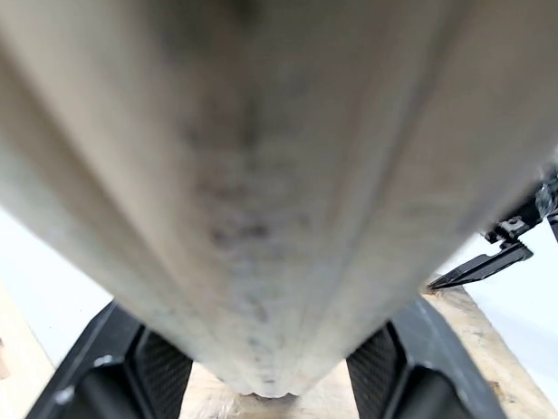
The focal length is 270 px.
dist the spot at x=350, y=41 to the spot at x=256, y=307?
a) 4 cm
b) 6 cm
a
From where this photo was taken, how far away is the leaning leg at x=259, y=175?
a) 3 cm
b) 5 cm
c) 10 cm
a
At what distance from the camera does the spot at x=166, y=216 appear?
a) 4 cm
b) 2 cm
a
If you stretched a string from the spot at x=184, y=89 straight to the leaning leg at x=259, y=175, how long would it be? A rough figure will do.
1 cm
